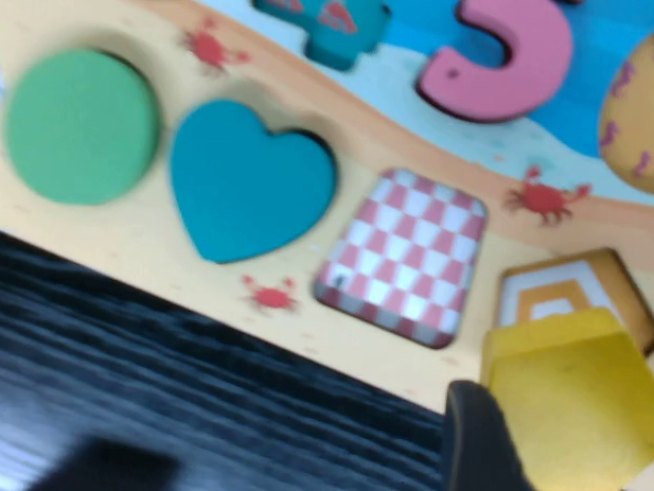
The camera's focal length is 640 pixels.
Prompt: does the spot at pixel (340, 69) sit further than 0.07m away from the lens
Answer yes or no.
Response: Yes.

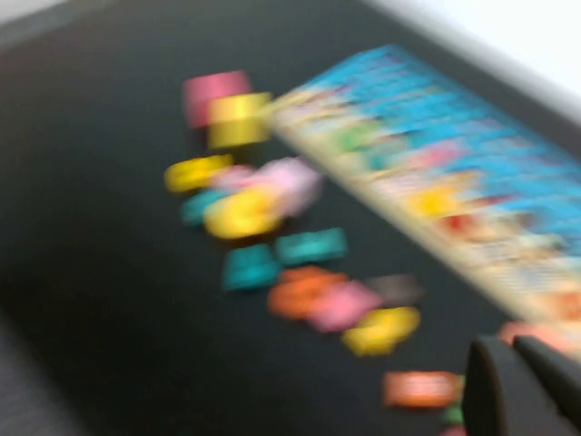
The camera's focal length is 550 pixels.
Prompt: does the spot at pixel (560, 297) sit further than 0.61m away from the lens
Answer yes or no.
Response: No.

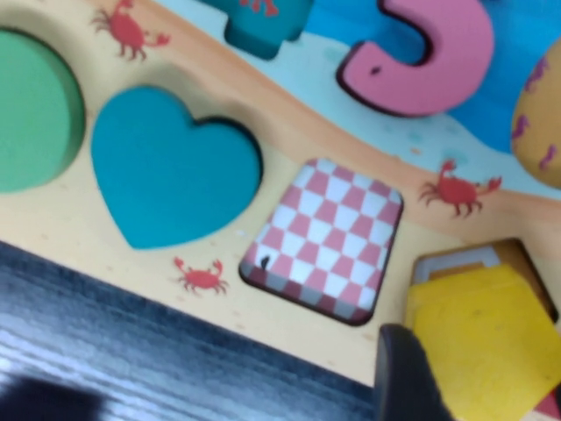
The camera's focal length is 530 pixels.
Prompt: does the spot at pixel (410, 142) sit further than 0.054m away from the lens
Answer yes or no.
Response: Yes.

